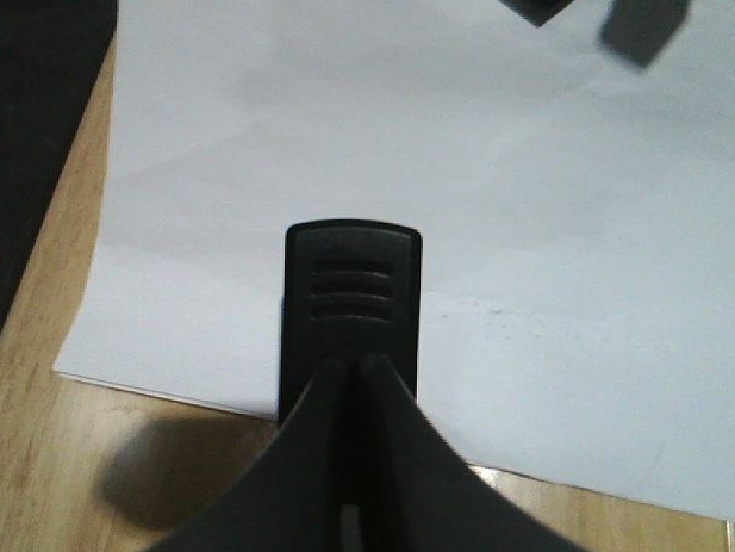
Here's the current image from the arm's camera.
Point (197, 419) — depth? -> 0.207 meters
What distance is point (499, 296) from the camera at? -> 0.221 meters
Pick the farther one: point (210, 101) or point (144, 434). -> point (210, 101)
What is the depth value of point (484, 513)? -> 0.069 meters
Checking: how far is point (361, 193) from my camera right now? -> 0.236 meters
Quick sanity check: point (261, 271) more than 0.3 meters out from the camera? -> no
Please estimate how far point (197, 419) lies from point (261, 271). -> 0.058 meters
Distance of point (499, 296) relative to point (484, 513)? -> 0.157 meters
